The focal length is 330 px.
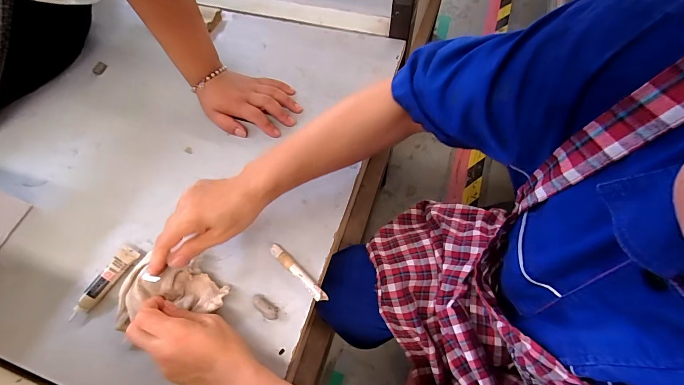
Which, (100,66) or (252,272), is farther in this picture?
(100,66)

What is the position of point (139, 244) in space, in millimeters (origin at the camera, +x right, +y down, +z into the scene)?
(-261, 67, 419)

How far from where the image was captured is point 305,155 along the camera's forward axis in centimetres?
36.4

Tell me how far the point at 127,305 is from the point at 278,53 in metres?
0.459

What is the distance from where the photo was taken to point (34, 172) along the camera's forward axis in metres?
0.479

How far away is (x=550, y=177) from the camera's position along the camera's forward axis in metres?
0.269

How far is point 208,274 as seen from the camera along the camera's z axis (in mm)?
392

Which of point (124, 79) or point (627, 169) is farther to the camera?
point (124, 79)

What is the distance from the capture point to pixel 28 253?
0.413m

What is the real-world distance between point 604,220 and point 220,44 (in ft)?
2.084

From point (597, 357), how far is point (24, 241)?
62.0 cm

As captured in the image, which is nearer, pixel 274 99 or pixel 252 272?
pixel 252 272

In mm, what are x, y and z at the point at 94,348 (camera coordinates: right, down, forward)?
(-274, 173, 359)

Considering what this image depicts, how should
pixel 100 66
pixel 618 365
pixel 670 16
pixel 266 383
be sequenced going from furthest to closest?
1. pixel 100 66
2. pixel 266 383
3. pixel 618 365
4. pixel 670 16

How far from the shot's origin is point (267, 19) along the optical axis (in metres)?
0.634

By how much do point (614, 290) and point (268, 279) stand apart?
32.1 cm

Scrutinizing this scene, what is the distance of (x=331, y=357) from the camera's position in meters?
0.824

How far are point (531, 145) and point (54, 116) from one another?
700 millimetres

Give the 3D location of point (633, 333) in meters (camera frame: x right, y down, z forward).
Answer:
(0.186, 0.090, 0.208)

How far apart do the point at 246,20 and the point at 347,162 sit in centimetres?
43.9

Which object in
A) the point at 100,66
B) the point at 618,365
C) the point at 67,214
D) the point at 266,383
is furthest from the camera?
the point at 100,66

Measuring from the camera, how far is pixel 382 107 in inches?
14.18

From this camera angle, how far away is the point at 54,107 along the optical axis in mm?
552
